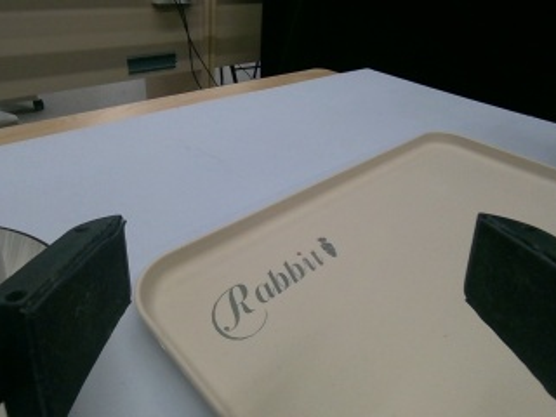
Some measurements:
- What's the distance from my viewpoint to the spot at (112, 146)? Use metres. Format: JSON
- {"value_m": 0.339}
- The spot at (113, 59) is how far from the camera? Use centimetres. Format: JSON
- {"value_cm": 131.1}
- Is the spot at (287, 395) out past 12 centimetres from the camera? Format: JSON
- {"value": true}
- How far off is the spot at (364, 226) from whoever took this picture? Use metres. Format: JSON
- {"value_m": 0.274}
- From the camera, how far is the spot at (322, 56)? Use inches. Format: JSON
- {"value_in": 43.7}
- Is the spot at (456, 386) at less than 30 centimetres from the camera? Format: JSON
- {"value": true}
